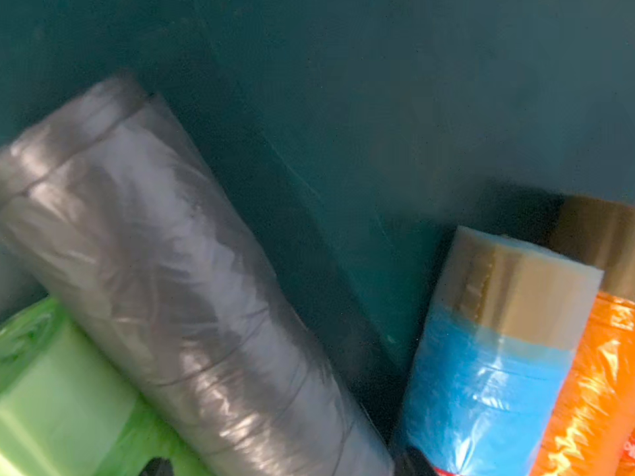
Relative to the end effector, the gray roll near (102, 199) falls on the left.
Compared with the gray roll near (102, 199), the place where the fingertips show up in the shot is lower.
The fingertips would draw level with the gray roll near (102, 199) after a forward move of 1.2 cm.
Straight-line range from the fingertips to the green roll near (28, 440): 5.1 cm.
